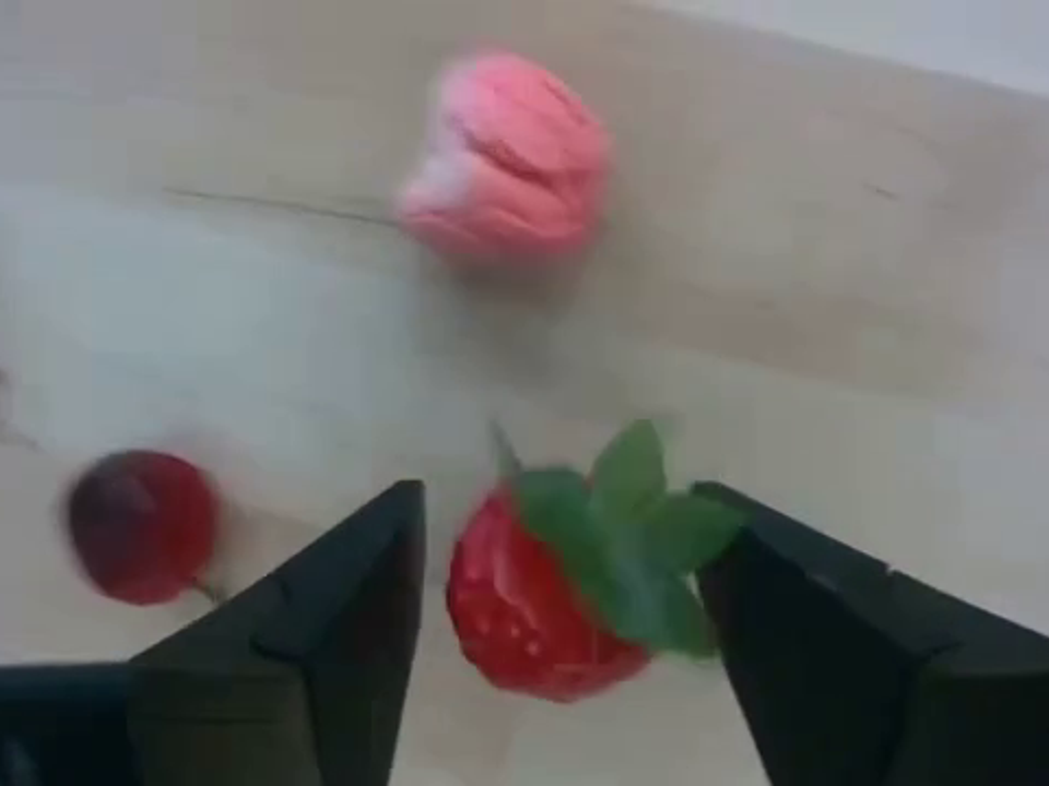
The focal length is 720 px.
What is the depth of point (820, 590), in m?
0.072
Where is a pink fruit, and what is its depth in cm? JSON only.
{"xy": [508, 153], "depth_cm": 8.2}
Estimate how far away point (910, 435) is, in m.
0.105
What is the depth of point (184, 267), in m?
0.110
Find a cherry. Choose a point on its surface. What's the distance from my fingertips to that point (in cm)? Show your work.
Where the fingertips would meet: at (578, 512), depth ≈ 10.9 cm
Cherry: at (140, 525), depth ≈ 10.5 cm
Ahead = object depth − fingertip depth = 10.5 − 10.9 = -0.4 cm
Right of the fingertips ≈ -6.5 cm
Down from the fingertips ≈ 0.1 cm
Straight-line distance = √(ahead² + right² + down²) = √((-0.4)² + (-6.5)² + 0.1²) = 6.5 cm
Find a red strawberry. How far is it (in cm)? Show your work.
Position in the image: (534, 601)
Edge pixels: (457, 539), (589, 694)
Apparent size = √((589 − 457)² + (694 − 539)²) = 204 px
Actual size ≈ 2.7 cm
Depth = focal length × actual size / apparent size = 720 × 2.7 / 204 = 9.5 cm
